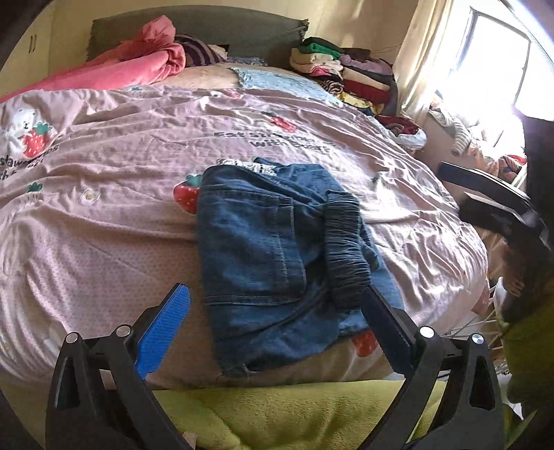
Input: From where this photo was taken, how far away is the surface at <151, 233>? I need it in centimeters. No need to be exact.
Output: Maybe 19 cm.
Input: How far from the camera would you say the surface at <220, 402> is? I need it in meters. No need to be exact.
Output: Its depth is about 0.11 m.
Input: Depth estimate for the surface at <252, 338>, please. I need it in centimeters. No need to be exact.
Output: Roughly 12 cm.
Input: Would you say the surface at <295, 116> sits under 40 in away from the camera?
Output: yep
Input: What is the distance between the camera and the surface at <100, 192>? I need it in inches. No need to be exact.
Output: 8 in or so.
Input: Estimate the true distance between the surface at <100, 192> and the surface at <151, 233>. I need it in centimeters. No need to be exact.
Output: Around 12 cm, point to point.
